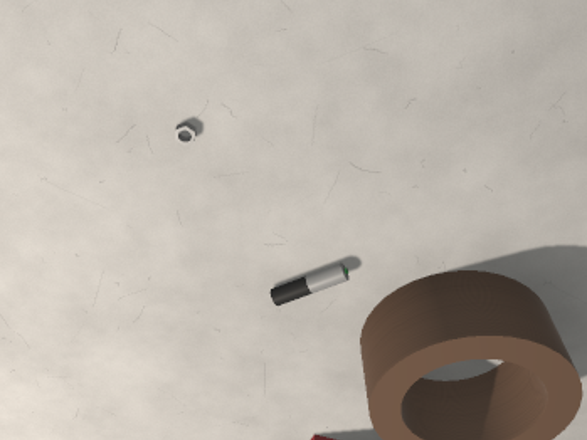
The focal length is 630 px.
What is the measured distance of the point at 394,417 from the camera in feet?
1.19

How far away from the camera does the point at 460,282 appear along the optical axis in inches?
13.92

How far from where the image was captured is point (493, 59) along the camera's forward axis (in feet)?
0.94

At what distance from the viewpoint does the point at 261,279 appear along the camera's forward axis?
0.36 metres

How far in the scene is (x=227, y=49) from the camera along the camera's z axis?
0.920 ft

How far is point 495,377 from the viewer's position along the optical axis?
15.95 inches

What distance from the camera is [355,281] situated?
1.198ft

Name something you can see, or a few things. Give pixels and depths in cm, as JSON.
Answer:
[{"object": "nut", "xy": [185, 128], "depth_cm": 29.8}, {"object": "battery", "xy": [310, 284], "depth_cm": 35.4}]

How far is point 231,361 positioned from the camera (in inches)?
15.97
